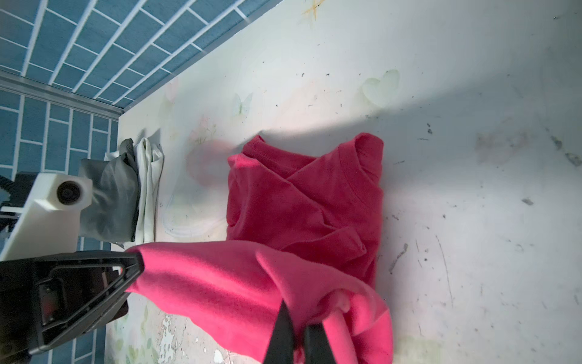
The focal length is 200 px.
[request] Depth to the spot at (315, 52), please. Measure in centimeters.
[reply] 23.8
[request] What's the depth to the spot at (434, 214) in centimeters?
[reply] 16.6
[request] Compute the depth of the spot at (169, 99) in camera coordinates. Measure in centimeters.
[reply] 42.7
[request] How long would a straight line from the spot at (480, 157) to the spot at (169, 99) be in centimeters?
[reply] 51.0
[request] From where this photo was taken, how far away is the spot at (514, 304) in centimeters?
[reply] 13.8
[request] Depth to the spot at (480, 157), please. Measure in centimeters.
[reply] 15.2
[request] what is distance of the spot at (297, 77) to the camera
Measure in centimeters.
[reply] 24.9
[request] What distance separates the spot at (500, 255) from the camera in centimeters?
[reply] 14.3
